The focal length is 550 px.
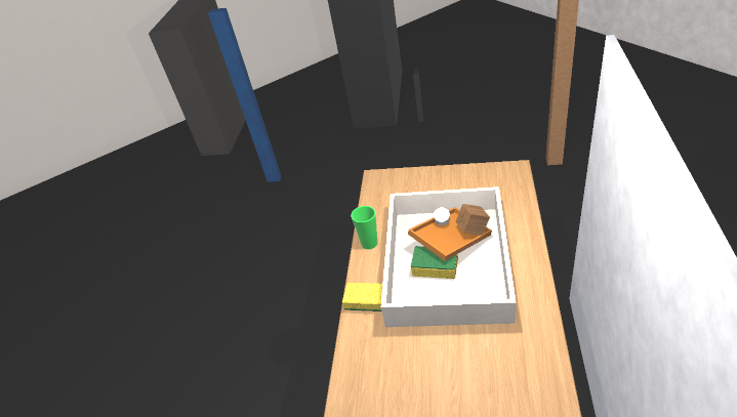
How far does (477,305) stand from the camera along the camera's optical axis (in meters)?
1.212

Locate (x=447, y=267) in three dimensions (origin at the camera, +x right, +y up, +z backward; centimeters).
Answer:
(19.5, -14.6, -134.4)

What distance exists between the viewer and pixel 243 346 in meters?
2.180

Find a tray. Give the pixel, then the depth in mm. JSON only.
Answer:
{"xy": [445, 237], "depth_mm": 1418}

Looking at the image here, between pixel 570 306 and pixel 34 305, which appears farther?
pixel 34 305

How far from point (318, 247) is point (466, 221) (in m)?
1.257

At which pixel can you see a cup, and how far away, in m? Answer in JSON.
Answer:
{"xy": [366, 227], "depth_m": 1.431}

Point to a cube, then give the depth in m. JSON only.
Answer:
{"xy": [473, 219], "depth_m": 1.382}

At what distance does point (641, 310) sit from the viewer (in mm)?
1232

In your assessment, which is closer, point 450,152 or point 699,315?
point 699,315

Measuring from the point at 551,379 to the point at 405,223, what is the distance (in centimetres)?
59.0

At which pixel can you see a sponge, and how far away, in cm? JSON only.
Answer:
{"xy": [363, 296], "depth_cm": 133.2}

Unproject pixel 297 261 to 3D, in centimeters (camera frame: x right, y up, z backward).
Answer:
(-31.8, -24.1, -248.9)

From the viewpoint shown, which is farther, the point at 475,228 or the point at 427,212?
the point at 427,212

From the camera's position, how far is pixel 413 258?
138.4 centimetres

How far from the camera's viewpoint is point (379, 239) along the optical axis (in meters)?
1.517

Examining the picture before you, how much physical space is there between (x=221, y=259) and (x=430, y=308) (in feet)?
5.167

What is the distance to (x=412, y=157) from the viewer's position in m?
2.951

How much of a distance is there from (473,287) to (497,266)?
0.091 m

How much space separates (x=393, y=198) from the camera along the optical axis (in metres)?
1.523

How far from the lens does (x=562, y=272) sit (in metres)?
2.210
